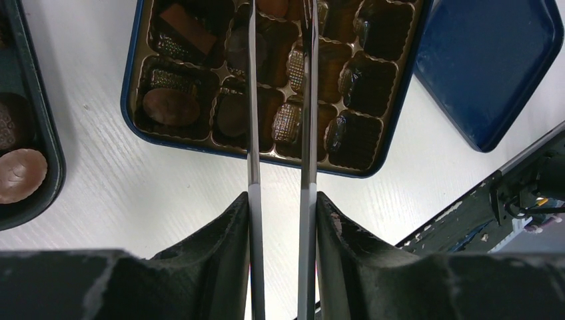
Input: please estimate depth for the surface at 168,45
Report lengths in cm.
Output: 16.6
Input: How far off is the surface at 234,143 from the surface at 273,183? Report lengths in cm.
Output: 8.1
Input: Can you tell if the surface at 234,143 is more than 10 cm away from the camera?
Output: Yes.
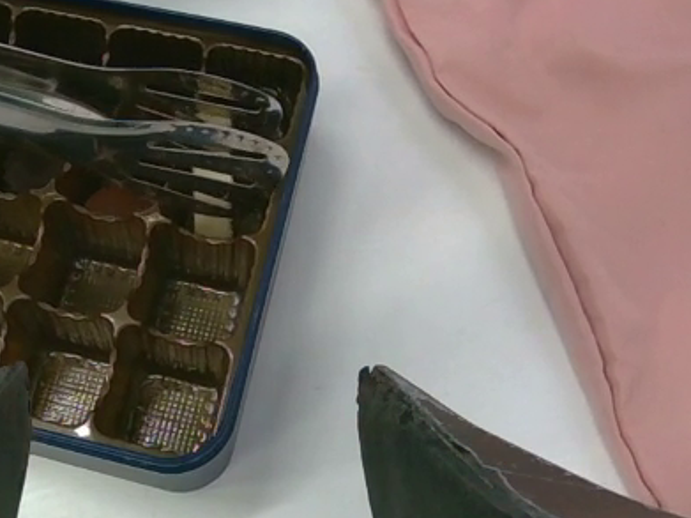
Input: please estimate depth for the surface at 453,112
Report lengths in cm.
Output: 36.2
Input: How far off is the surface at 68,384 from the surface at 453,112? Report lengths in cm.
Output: 20.8
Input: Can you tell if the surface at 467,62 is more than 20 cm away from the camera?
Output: Yes.
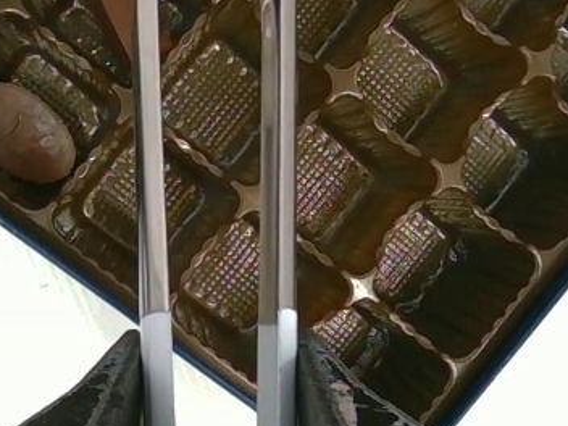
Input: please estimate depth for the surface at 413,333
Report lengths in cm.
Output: 22.7
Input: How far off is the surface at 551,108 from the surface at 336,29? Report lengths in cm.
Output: 7.3
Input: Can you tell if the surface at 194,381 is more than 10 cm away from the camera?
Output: Yes.
